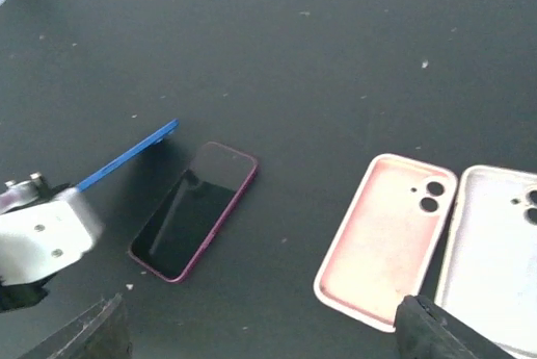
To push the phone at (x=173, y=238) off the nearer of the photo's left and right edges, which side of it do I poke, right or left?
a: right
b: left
a
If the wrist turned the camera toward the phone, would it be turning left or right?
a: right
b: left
b
